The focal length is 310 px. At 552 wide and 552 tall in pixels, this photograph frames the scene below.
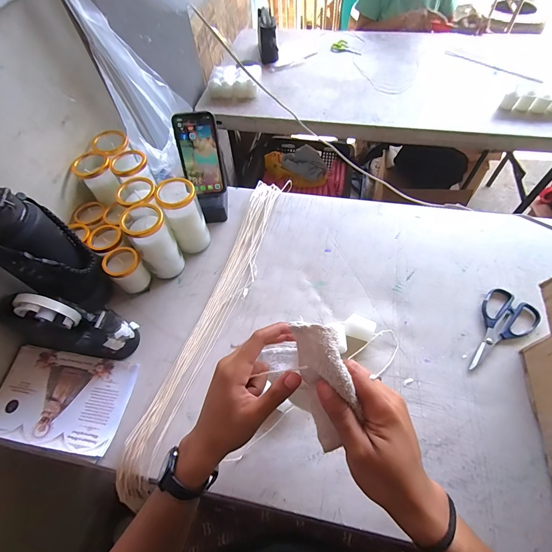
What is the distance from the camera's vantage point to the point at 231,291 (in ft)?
1.919

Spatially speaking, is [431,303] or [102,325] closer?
[102,325]

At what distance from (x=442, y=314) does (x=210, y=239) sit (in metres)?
0.467

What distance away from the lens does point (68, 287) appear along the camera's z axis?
1.687 feet

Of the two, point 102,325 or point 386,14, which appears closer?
point 102,325

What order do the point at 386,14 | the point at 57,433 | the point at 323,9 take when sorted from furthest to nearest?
the point at 323,9 > the point at 386,14 > the point at 57,433

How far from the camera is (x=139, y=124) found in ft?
2.134

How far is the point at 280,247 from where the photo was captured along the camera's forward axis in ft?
2.099

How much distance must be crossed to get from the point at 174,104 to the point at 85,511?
40.36 inches

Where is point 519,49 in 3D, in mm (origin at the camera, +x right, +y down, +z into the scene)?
(799, -741, 1010)

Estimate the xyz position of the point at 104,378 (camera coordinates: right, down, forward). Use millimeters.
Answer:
(-283, 168, 508)

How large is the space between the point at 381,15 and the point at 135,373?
1.531m

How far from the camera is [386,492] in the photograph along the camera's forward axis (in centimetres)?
24.5

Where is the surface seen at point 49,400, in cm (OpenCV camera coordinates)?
(-36.3, 20.0, 49.4)

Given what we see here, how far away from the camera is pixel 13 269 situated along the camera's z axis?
0.433 metres

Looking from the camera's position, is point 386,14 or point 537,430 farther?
point 386,14

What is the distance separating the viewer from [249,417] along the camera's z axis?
288 mm

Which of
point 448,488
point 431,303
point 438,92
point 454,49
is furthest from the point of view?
point 454,49

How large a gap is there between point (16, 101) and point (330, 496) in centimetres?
75.4

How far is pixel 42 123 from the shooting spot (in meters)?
0.540

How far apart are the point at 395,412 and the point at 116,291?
1.736ft

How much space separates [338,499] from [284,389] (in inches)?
9.72

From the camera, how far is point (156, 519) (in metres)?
0.304
